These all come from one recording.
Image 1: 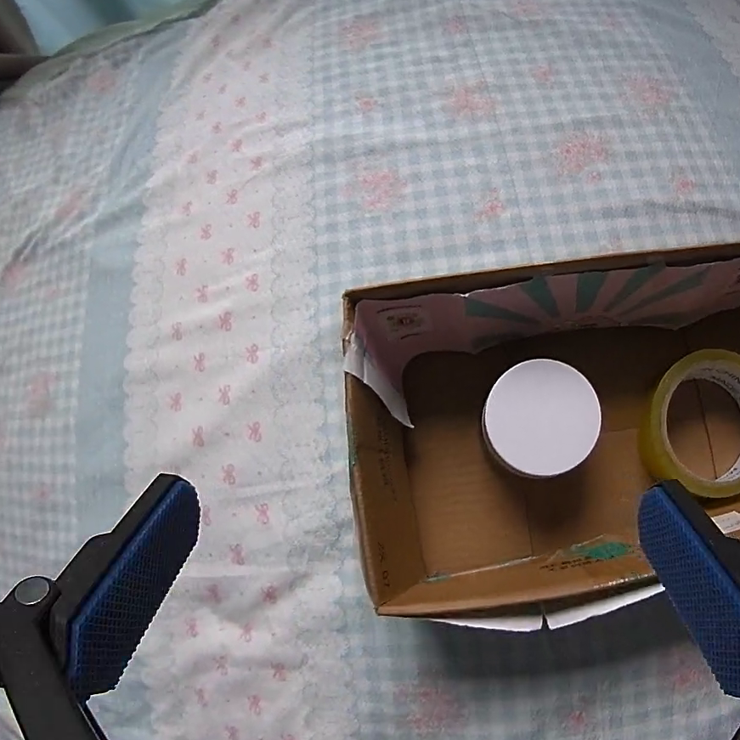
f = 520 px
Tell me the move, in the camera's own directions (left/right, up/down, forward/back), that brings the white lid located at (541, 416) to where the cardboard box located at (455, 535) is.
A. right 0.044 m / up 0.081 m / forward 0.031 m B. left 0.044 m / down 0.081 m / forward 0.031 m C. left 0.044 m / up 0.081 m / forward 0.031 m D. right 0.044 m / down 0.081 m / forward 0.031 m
B
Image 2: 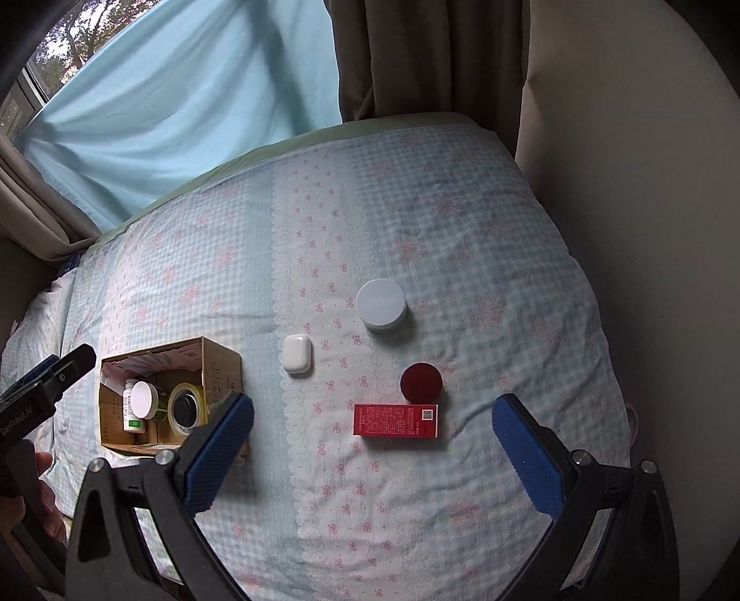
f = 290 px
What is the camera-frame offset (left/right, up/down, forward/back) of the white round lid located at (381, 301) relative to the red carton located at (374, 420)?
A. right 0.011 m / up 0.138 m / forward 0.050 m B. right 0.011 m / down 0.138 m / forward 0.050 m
A
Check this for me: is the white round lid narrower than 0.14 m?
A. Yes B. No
A
